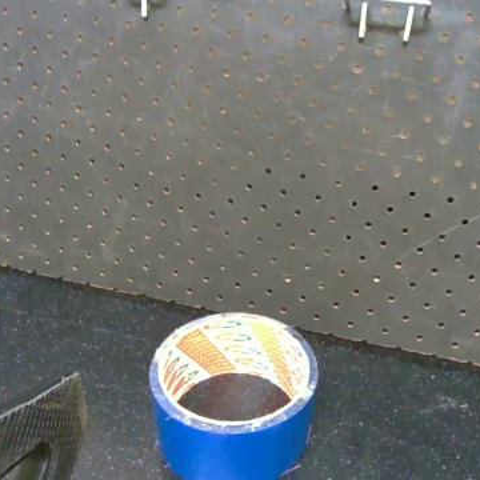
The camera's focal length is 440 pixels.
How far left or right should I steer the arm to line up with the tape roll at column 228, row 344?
4.4 centimetres left

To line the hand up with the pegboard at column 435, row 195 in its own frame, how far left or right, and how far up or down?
9.5 centimetres right, 4.0 centimetres down

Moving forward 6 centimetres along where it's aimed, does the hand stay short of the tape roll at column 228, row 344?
yes

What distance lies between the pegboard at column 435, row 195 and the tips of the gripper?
~23.6 centimetres

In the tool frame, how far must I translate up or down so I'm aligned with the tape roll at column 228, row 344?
11.6 centimetres down

